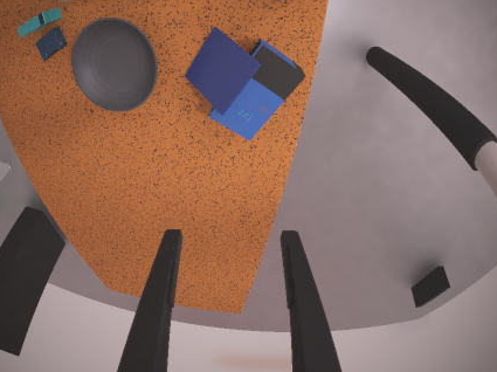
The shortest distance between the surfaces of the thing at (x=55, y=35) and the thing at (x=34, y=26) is 1 cm.
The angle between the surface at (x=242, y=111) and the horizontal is 0°.
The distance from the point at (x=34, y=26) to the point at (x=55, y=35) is 4 cm.
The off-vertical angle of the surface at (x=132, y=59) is 90°.
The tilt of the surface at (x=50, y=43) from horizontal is 1°.
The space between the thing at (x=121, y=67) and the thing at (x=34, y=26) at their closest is 6 cm.
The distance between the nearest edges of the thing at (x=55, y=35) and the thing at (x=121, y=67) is 4 cm.
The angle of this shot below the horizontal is 46°.
